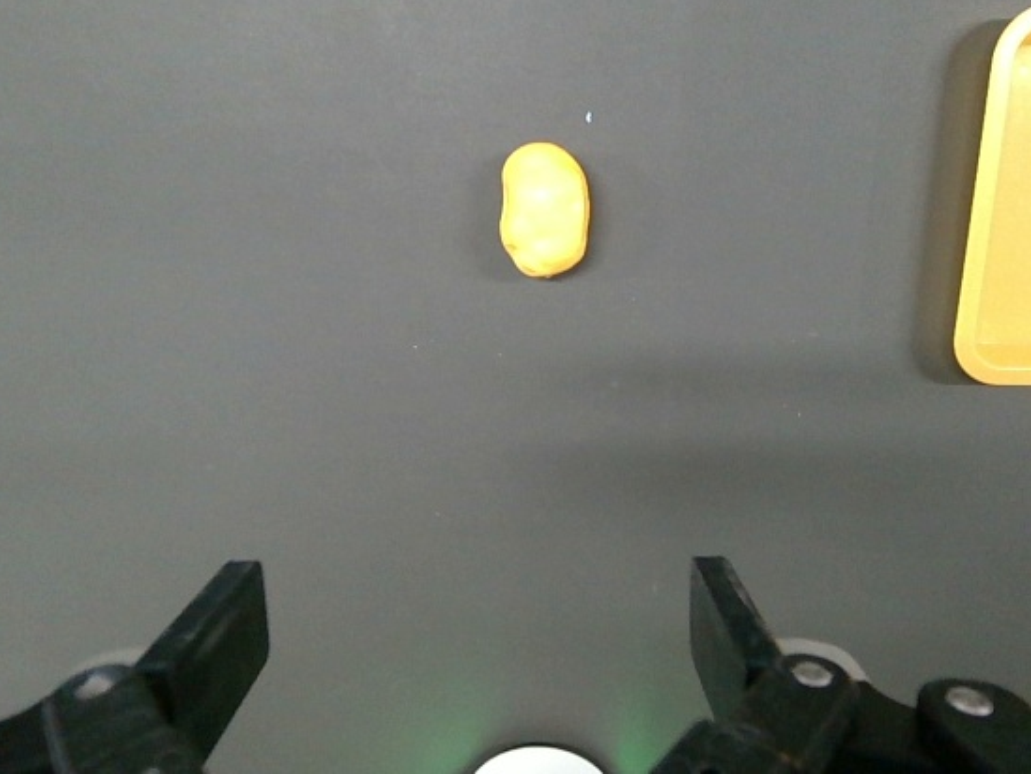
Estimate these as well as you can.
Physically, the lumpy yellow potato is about 4 inches in length.
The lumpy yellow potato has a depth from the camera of 20 inches.
